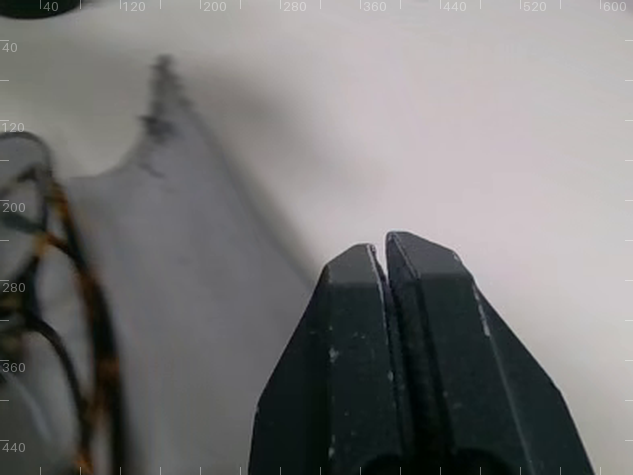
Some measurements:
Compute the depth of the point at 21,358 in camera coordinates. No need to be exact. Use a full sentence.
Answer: Along the camera's viewing axis, the point at 21,358 is 18 centimeters out.
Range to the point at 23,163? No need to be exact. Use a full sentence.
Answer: From the lens, the point at 23,163 is about 23 centimeters away.
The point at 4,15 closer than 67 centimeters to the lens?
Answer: Yes.
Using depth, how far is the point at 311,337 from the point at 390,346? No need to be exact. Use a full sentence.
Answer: Measured in 3D, the distance from the point at 311,337 to the point at 390,346 is 1 centimeter.
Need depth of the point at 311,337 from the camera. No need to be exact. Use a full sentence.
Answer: Relative to the camera, the point at 311,337 sits at a depth of 7 centimeters.
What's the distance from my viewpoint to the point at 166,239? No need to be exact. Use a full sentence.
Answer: Judging by eye, the point at 166,239 is 23 centimeters from the camera.
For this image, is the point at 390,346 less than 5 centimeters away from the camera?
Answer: No.
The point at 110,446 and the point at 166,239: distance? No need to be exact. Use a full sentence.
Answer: distance from the point at 110,446 to the point at 166,239 is roughly 8 centimeters
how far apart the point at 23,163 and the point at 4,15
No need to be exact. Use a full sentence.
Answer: From the point at 23,163 to the point at 4,15 it is 15 centimeters.
